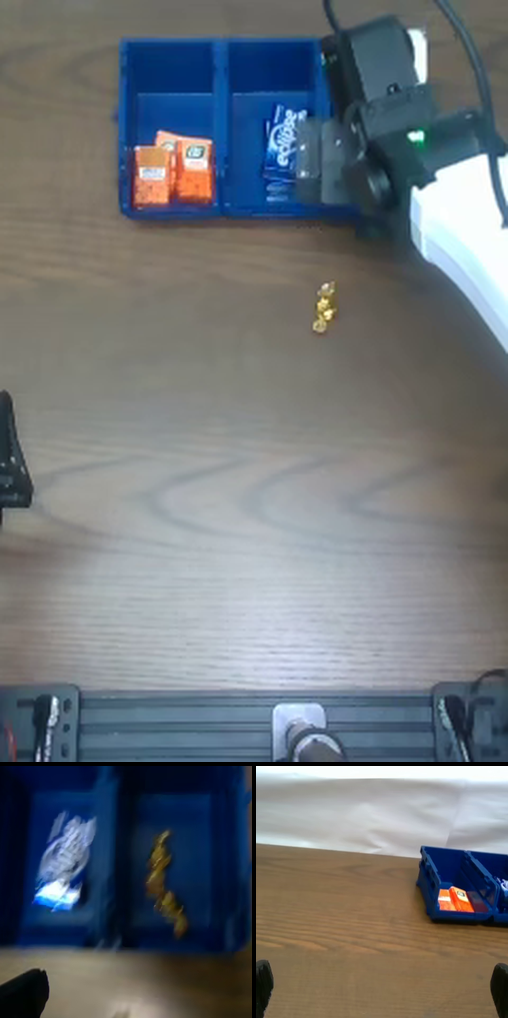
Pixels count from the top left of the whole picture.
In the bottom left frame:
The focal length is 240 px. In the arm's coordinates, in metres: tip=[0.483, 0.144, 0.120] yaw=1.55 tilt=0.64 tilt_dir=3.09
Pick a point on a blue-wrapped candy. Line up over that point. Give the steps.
Blue-wrapped candy: pixel (64, 857)
Going straight down, the gripper lands at: (159, 952)
Gap right in the picture ≈ -0.076 m
Gap up in the picture ≈ 0.072 m
Picture right, in the arm's axes = (cos(yaw), sin(yaw)) = (cos(1.55), sin(1.55)) = (0.021, 1.000)
Picture up, in the arm's axes = (-sin(yaw), cos(yaw)) = (-1.000, 0.021)
Move = gap right × picture right + gap up × picture up = -0.076 × (0.021, 1.000) + 0.072 × (-1.000, 0.021) = (-0.074, -0.074) m
Target = tip + move = (0.483, 0.144) + (-0.074, -0.074) = (0.409, 0.070) m
Length of the move = √((-0.074)² + (-0.074)²) = 0.105 m
Lined up before moving (within 0.02 m)? 0.105 ≥ 0.02, so no
